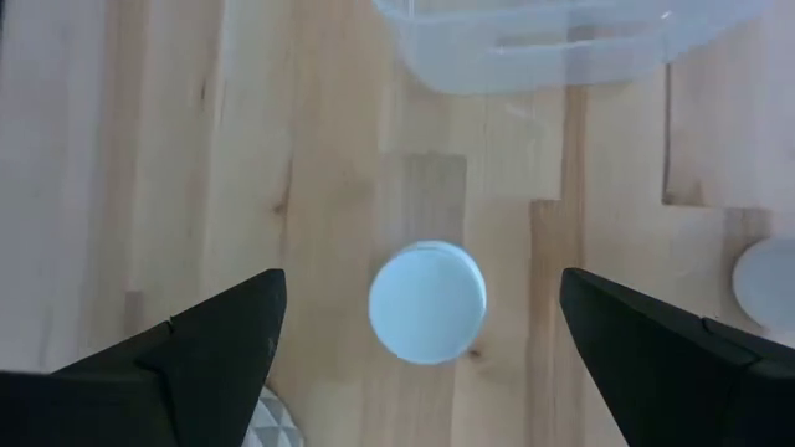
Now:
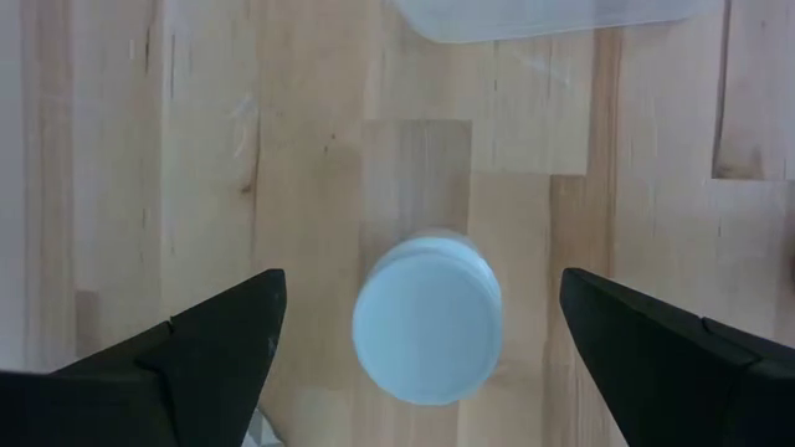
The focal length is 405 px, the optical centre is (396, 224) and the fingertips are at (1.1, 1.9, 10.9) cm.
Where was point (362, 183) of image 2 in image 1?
[374, 204]
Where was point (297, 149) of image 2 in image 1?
[322, 176]
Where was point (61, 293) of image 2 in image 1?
[115, 293]
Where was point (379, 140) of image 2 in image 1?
[390, 170]
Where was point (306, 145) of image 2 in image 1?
[329, 172]
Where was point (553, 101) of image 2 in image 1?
[532, 141]
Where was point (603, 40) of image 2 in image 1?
[572, 93]
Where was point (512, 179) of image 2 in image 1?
[499, 203]
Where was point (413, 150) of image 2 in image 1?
[417, 178]
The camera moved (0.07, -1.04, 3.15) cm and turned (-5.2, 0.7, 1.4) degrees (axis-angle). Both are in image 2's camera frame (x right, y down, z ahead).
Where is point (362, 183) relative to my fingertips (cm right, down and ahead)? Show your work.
Same point in image 1: (374, 204)
Lens distortion: small
Without the rotation = (374, 204) rotated by (5.2, -0.7, -1.4) degrees = (368, 167)
Parallax in y = 167 - 183 = -16 px
Pixels from centre = 167 - 224 = -57 px
Depth = (focal length * move down - pixels from centre * move ahead) / parallax = (405 * (-1.04) - (-57) * 3.15) / (-16) = (-421.2 - (-179.55)) / (-16) = -241.65 / (-16) = 15.1 cm
Right of the camera = (x - centre x) * depth / focal length = (362 - 396) * 15.1 / 405 = -1.3 cm
Down from the camera = (y - centre y) * depth / focal length = (183 - 224) * 15.1 / 405 = -1.5 cm
Offset = (right, down, depth) - fingertips = (-1.3, -1.5, 15.1) - (1.1, 1.9, 10.9) = (-2.4, -3.4, 4.2) cm
Between the fingers? no
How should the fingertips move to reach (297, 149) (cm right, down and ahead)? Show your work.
Same point in image 1: (322, 176)
Lens distortion: small
Without the rotation = (322, 176) rotated by (5.2, -0.7, -1.4) degrees = (314, 140)
Parallax in x = 314 - 297 = 17 px
Pixels from centre = 314 - 396 = -82 px
Depth = (focal length * move right - pixels from centre * move ahead) / parallax = (405 * 0.07 - (-82) * 3.15) / 17 = (28.35 - (-258.3)) / 17 = 286.65 / 17 = 16.9 cm
Right of the camera = (x - centre x) * depth / focal length = (297 - 396) * 16.9 / 405 = -4.1 cm
Down from the camera = (y - centre y) * depth / focal length = (149 - 224) * 16.9 / 405 = -3.1 cm
Offset = (right, down, depth) - fingertips = (-4.1, -3.1, 16.9) - (1.1, 1.9, 10.9) = (-5.2, -5.0, 6.0) cm
Between the fingers? no
